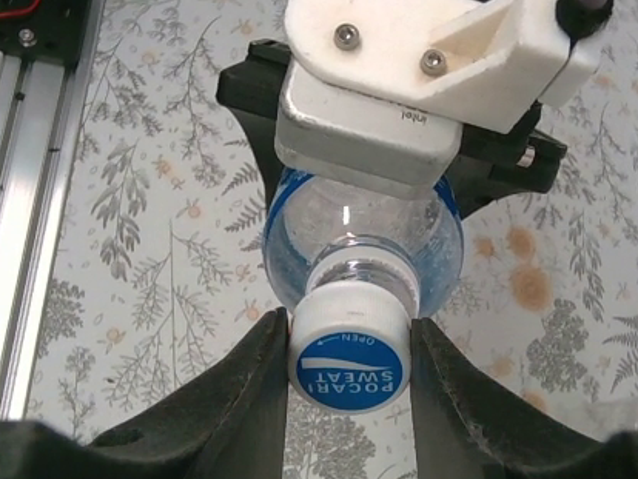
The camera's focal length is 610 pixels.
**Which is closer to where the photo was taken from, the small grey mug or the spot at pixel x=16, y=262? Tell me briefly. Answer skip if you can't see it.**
skip

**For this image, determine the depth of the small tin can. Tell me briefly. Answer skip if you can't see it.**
skip

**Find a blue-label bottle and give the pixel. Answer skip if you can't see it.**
x=364, y=244

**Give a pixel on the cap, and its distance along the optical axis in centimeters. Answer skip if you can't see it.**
x=353, y=361, 13.6 cm

